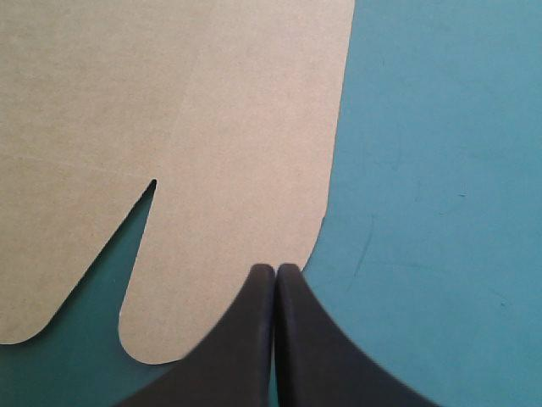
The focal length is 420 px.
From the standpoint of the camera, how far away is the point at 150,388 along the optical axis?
0.205 ft

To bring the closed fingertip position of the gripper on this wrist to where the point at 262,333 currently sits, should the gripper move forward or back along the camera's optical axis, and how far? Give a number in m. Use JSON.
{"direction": "back", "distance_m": 0.040}

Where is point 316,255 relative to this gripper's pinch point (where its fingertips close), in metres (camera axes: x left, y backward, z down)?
(-0.023, -0.101, 0.006)

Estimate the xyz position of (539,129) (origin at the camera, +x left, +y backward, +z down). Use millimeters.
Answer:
(-169, -264, -34)

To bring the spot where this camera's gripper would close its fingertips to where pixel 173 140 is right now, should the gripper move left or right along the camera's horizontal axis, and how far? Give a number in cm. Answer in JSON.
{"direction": "left", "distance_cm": 5.8}

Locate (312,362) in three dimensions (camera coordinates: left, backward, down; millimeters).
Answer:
(-7, -72, 31)

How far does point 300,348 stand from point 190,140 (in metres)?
0.182

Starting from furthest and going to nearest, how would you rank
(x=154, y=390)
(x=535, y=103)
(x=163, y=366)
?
(x=535, y=103) → (x=163, y=366) → (x=154, y=390)

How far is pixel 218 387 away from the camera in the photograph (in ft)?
0.207

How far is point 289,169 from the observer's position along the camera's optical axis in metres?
0.239

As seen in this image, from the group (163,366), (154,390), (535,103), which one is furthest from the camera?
(535,103)

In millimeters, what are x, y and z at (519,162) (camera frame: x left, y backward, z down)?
(-150, -253, -13)

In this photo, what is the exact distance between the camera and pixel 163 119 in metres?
0.248

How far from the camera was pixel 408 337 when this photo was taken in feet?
0.681

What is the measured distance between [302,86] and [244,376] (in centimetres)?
21.6

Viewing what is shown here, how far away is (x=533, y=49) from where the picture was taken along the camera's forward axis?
0.951 ft

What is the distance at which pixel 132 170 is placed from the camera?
0.234m

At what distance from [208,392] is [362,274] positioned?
0.170m

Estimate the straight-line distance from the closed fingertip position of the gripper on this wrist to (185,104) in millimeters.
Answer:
162

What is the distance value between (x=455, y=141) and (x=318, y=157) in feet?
0.272

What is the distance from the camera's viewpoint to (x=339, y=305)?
0.696 ft

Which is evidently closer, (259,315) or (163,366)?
(259,315)

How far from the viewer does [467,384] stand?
0.199 m

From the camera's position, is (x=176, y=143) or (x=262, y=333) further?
(x=176, y=143)

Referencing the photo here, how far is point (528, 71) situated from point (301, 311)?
274 millimetres

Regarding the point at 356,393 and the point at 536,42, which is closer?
the point at 356,393
